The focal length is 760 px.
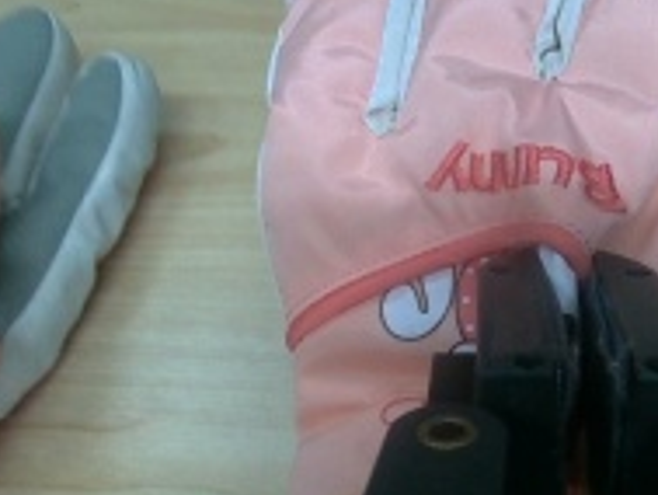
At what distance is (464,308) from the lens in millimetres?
117

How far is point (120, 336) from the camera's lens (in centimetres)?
22.3

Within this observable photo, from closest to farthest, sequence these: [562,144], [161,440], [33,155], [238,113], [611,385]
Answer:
[611,385] < [562,144] < [161,440] < [33,155] < [238,113]

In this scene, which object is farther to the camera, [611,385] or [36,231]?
[36,231]

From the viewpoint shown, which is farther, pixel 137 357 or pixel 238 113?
pixel 238 113

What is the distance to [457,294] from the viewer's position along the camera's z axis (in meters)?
0.12

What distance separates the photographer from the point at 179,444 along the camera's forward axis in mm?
202

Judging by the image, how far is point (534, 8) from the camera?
0.13 meters

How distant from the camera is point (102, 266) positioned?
0.777 ft

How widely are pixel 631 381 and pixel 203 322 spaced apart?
162 millimetres

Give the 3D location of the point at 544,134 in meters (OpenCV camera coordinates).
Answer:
(0.034, -0.018, 0.116)

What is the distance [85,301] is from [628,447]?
187mm

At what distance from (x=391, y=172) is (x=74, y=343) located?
0.438 feet

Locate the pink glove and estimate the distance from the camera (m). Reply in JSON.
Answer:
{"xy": [569, 141], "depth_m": 0.114}

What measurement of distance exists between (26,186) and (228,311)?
0.06 m

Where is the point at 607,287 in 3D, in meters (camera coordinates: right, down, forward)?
(0.035, 0.005, 0.090)

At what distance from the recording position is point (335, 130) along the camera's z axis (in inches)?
5.01

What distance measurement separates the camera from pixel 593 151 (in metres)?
0.11
